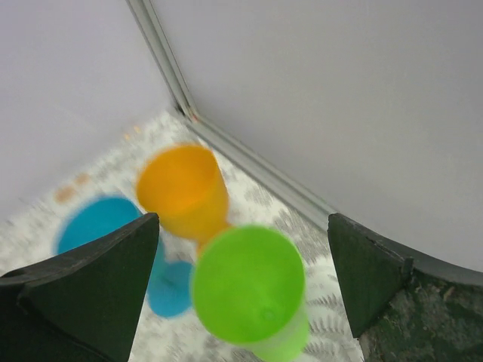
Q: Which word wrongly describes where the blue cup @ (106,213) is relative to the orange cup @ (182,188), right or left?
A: Right
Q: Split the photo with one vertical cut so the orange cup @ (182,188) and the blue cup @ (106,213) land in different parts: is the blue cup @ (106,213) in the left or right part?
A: Left
